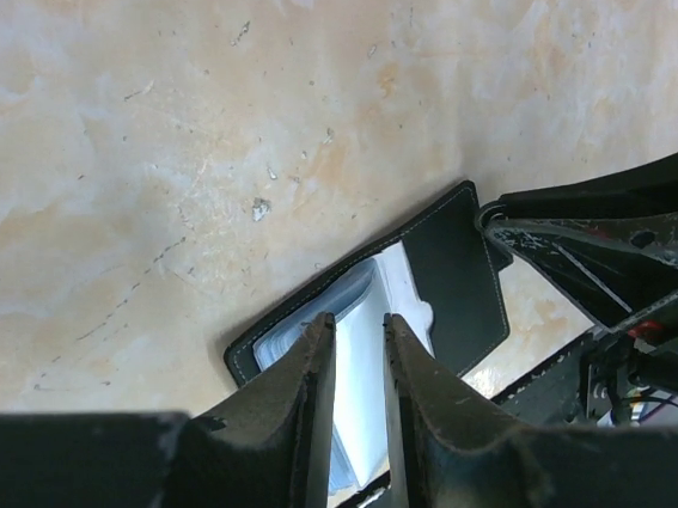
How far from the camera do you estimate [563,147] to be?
332mm

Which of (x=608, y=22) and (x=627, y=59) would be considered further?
(x=627, y=59)

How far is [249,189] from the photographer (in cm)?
20.1

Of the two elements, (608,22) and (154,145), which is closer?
(154,145)

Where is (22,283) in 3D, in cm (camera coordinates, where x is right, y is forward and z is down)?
(-9.7, 16.1, 0.9)

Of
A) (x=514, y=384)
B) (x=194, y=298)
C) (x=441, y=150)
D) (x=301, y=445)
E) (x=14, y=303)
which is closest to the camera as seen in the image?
(x=301, y=445)

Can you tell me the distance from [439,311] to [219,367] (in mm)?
123

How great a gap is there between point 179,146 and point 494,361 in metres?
0.243

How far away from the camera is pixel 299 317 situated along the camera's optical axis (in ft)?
0.711

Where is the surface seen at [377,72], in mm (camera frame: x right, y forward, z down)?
(17, 227, -80)

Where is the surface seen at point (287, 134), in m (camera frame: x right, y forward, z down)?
(-0.020, 0.206, -0.047)

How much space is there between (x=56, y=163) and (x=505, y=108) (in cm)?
22.6

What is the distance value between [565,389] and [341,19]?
1.083ft

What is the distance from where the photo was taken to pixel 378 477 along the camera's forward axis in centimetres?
28.3

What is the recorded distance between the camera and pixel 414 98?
0.798 feet

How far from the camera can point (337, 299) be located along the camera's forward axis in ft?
0.737

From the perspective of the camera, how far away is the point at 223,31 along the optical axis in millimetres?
182

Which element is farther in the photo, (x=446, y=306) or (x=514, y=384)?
(x=514, y=384)

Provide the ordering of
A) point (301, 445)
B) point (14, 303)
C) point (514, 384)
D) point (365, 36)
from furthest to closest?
point (514, 384) > point (365, 36) > point (14, 303) > point (301, 445)

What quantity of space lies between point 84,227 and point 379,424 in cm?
15.9

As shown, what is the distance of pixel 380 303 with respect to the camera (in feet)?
0.791

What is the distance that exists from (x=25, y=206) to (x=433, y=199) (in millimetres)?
180

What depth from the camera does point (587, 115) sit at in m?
0.342
